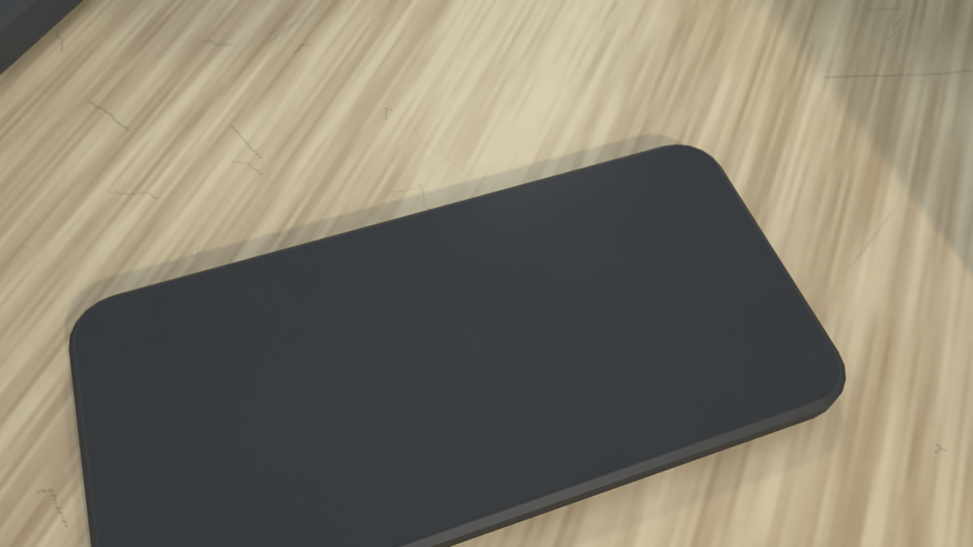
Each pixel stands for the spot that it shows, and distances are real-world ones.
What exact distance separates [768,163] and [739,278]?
0.149 feet

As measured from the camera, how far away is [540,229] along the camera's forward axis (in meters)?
0.21

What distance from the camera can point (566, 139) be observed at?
0.23m

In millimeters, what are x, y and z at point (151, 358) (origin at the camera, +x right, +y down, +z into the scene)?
(-72, 19, 187)

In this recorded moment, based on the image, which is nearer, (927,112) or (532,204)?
(532,204)

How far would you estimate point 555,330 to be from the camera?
193 mm

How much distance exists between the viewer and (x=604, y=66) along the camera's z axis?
248mm

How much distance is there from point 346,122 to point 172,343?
79 mm

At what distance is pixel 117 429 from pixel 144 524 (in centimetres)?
2.2

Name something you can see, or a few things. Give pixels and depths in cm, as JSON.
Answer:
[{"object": "phone", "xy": [447, 366], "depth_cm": 18.8}]

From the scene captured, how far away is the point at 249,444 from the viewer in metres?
0.18

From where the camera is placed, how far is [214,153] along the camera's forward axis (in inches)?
8.99

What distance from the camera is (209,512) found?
0.17 m

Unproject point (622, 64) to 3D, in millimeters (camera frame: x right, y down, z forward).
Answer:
(39, -60, 249)

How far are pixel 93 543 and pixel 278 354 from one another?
51 mm

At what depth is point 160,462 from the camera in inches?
6.89

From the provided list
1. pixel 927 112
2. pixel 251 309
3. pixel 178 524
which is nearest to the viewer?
pixel 178 524

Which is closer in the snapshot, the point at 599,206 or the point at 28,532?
the point at 28,532
